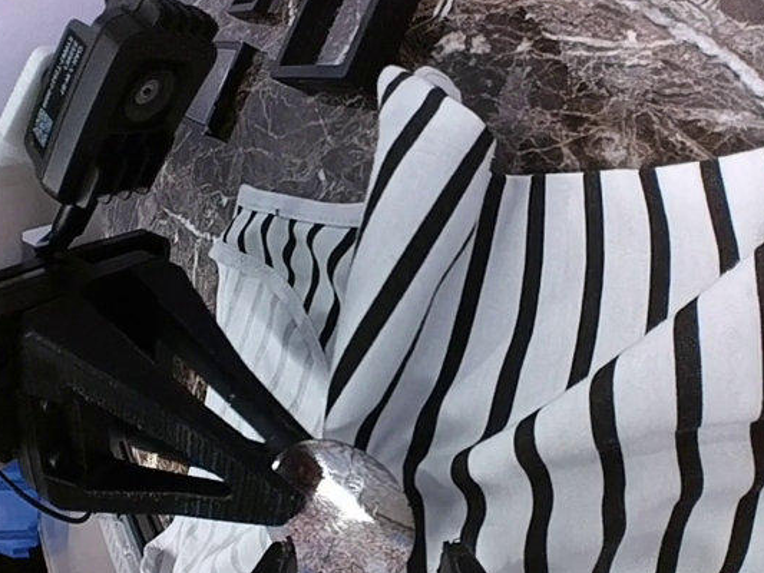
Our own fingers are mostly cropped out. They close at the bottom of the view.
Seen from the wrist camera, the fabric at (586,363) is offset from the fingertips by 5.5 cm to the right.
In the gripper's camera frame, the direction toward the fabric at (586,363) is up.
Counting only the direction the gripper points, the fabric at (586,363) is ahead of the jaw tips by 3.7 cm.
